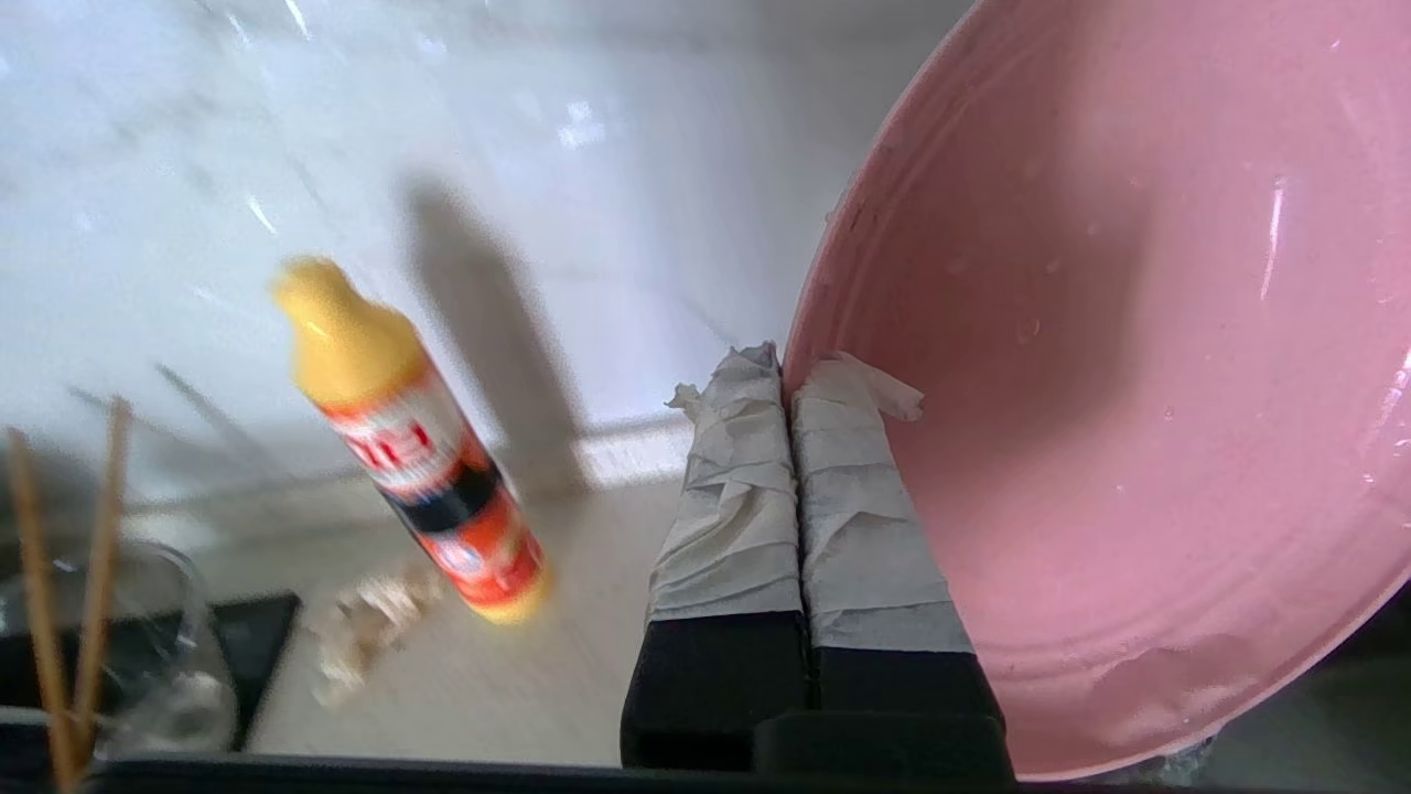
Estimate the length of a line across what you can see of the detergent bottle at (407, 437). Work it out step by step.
True size ≈ 5.3 cm
Endpoints: (366, 469), (456, 401)
Size in pixels = √((456 - 366)² + (469 - 401)²) = 113 px
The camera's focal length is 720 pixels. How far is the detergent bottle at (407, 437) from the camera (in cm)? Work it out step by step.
Depth = focal length · true size / size in pixels = 720 · 5.3 / 113 = 33.8 cm
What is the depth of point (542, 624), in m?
0.439
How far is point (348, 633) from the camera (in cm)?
46.2
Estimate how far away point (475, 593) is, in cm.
42.5
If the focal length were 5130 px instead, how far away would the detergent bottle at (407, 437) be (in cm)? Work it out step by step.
Depth = focal length · true size / size in pixels = 5130 · 5.3 / 113 = 240.6 cm
